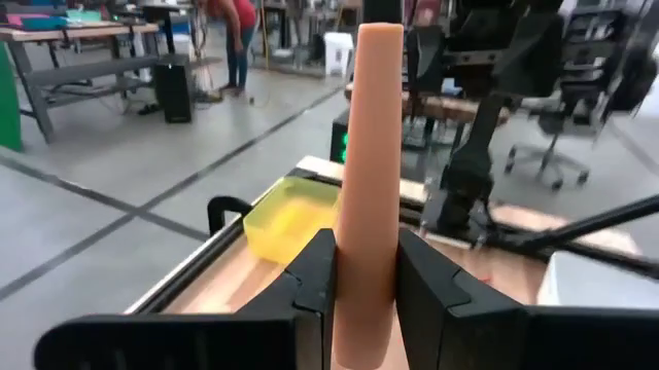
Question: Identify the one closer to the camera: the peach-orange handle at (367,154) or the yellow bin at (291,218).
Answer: peach-orange handle

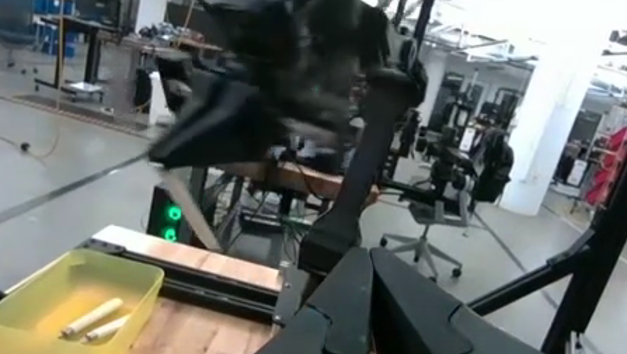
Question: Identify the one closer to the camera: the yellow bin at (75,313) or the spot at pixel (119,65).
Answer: yellow bin at (75,313)

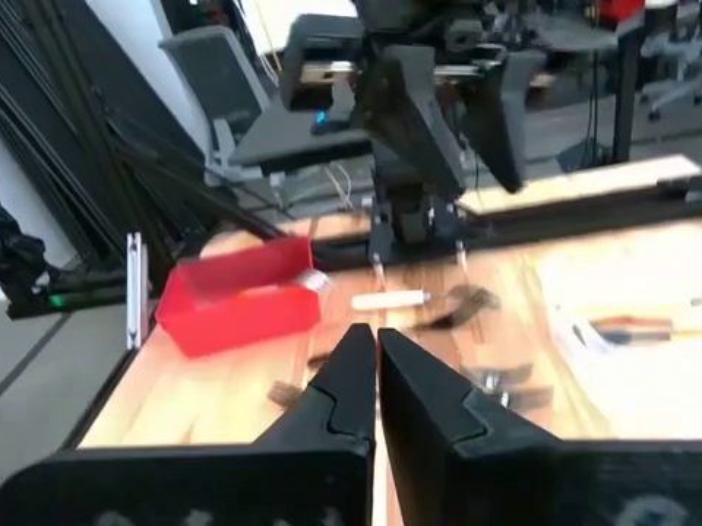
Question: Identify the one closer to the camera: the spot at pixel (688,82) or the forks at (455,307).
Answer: forks at (455,307)

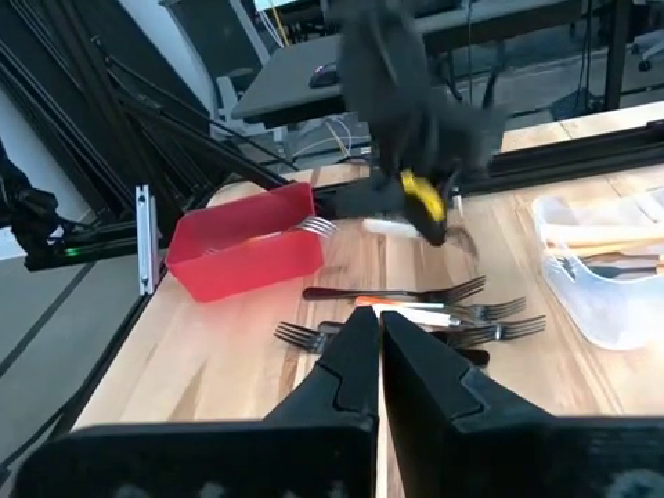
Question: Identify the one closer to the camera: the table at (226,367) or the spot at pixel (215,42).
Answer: table at (226,367)

